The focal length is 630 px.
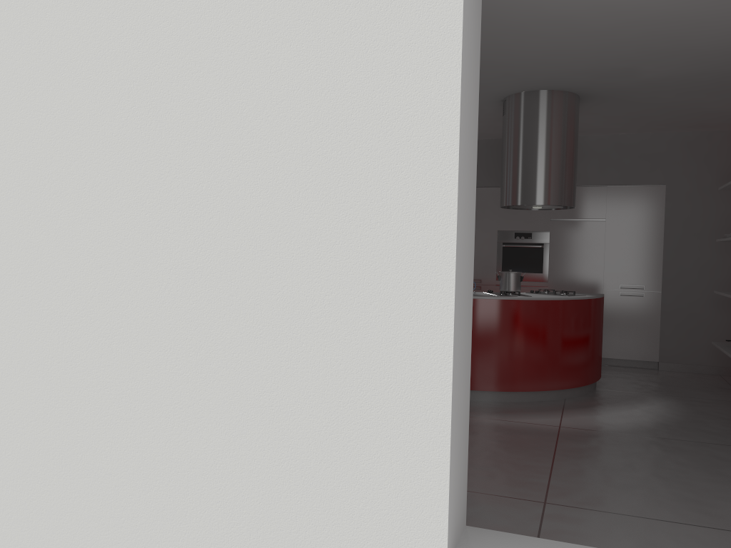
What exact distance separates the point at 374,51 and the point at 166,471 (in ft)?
5.16

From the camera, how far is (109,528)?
2306mm

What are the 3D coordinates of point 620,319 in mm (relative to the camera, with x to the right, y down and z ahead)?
(2858, 508, 7089)

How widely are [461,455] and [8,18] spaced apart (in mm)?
2308

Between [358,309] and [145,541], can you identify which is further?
[145,541]

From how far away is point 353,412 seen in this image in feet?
6.47

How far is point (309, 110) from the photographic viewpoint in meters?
2.00

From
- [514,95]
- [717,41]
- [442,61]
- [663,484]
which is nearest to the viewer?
[442,61]

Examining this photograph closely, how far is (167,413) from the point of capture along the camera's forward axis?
2.21 meters

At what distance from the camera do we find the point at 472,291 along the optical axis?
2119 mm

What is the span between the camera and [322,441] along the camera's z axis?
2.01 meters

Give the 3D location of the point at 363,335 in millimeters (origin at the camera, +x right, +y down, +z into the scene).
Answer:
(-6, 188, 1953)

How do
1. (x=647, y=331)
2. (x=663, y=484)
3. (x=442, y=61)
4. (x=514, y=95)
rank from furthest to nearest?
(x=647, y=331) → (x=514, y=95) → (x=663, y=484) → (x=442, y=61)

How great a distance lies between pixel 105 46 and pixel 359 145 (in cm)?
105

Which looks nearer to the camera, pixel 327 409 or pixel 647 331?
pixel 327 409

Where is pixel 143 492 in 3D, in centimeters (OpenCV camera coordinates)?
(-79, 78, 225)

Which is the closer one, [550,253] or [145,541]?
[145,541]

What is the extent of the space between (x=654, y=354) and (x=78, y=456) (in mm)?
6292

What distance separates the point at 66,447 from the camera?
2.36m

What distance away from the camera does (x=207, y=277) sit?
2137mm

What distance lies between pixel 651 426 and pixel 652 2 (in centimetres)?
291

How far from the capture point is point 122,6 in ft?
7.31

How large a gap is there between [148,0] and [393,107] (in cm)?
99
